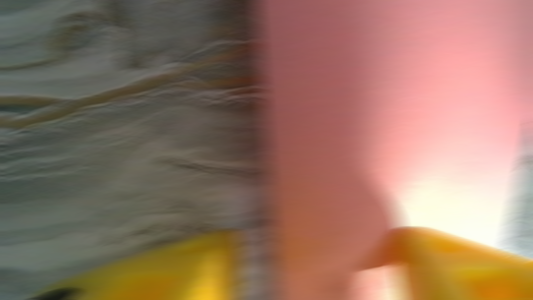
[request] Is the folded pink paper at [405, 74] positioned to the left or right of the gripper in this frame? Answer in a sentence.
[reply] Relative to the end effector, the folded pink paper at [405, 74] falls on the right.
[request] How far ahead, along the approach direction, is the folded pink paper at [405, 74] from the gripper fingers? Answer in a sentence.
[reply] Depth-wise, along the approach, the folded pink paper at [405, 74] lies in front of the fingers by 0.4 in.
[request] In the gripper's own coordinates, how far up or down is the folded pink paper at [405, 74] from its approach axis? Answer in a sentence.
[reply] The up/down offset of the folded pink paper at [405, 74] from the tool axis, in the gripper frame, is 1.6 in up.
